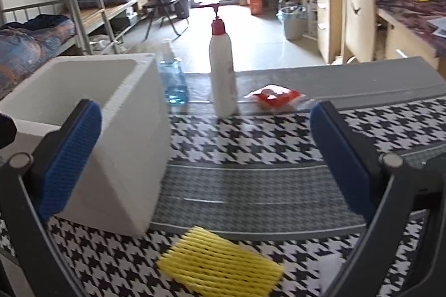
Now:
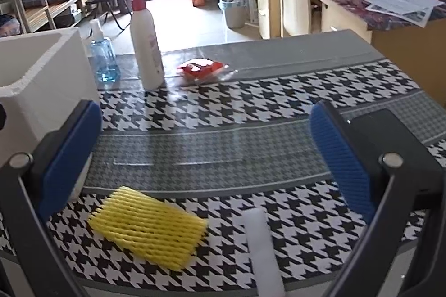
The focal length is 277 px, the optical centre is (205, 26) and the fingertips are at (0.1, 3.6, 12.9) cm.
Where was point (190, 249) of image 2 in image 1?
[264, 295]
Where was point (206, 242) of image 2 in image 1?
[279, 287]
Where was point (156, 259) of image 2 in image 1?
out of view
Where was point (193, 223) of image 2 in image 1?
[269, 268]
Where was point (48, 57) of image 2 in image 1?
[125, 93]
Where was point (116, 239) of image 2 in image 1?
[186, 282]
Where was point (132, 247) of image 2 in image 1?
[203, 291]
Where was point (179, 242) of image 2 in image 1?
[253, 288]
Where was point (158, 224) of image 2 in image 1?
[233, 269]
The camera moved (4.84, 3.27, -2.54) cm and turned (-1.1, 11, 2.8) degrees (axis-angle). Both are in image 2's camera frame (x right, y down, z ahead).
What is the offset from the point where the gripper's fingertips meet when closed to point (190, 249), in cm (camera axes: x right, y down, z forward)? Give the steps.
Match in image 1: (264, 295)
Lens distortion: too large to triangulate
Depth by eye: about 19.3 cm
Right of the camera: about -1.4 cm
Down from the camera: about 20.6 cm
From the fingertips = (right, down, depth) - fingertips = (-1.4, 20.6, 19.3) - (0.1, 3.6, 12.9) = (-1.5, 17.0, 6.4) cm
Between the fingers? no
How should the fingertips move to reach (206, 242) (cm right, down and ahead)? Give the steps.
Match in image 1: (279, 287)
Lens distortion: too large to triangulate
Depth by eye: about 20.8 cm
Right of the camera: about 0.1 cm
Down from the camera: about 21.0 cm
From the fingertips = (right, down, depth) - fingertips = (0.1, 21.0, 20.8) - (0.1, 3.6, 12.9) = (0.0, 17.4, 7.9) cm
Between the fingers? no
